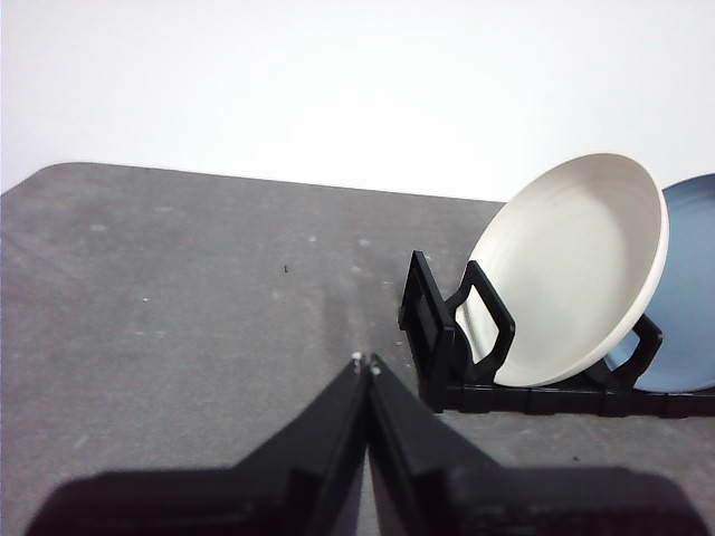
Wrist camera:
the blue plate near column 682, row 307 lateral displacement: 0.270 meters right
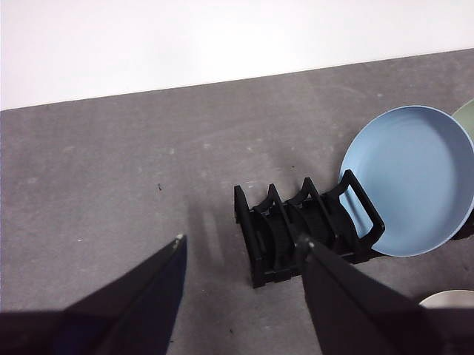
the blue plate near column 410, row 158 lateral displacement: 0.234 meters right
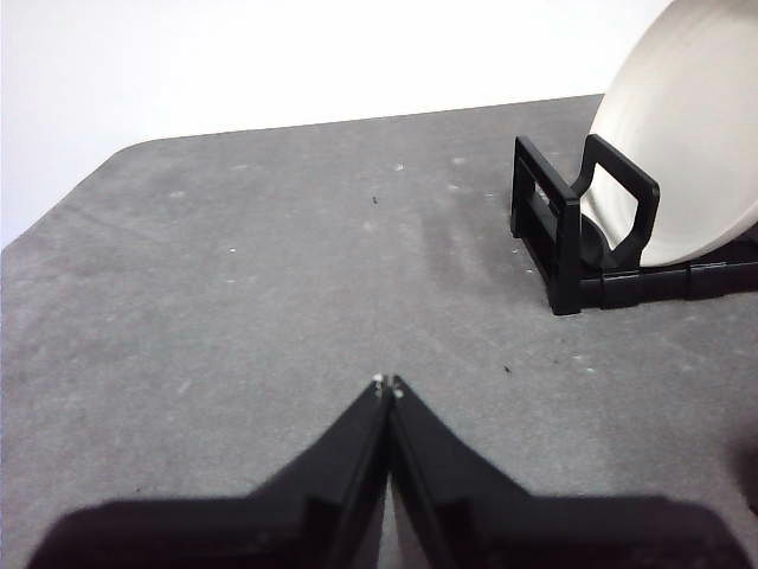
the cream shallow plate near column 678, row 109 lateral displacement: 0.207 meters right
